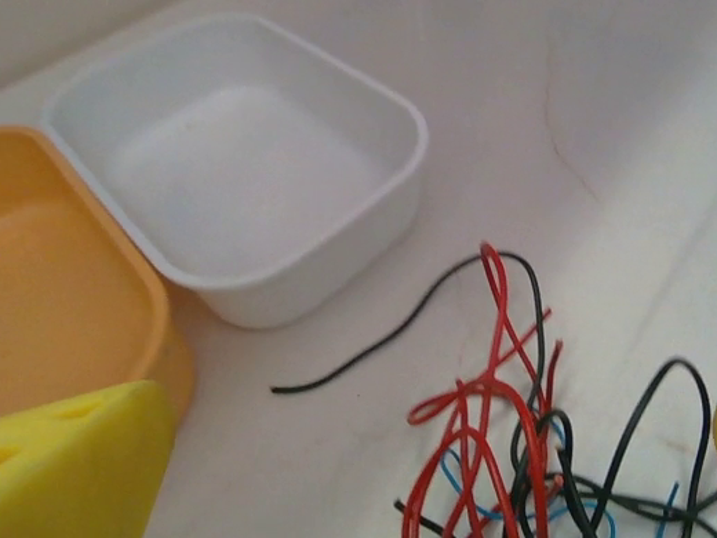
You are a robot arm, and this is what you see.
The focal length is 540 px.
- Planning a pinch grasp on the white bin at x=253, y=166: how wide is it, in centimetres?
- 16.6cm
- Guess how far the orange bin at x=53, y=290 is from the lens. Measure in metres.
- 0.324m
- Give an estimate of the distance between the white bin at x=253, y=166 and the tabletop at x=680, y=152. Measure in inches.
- 11.8in
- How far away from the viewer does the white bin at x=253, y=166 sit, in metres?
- 0.386m
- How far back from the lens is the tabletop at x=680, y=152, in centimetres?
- 37.1cm
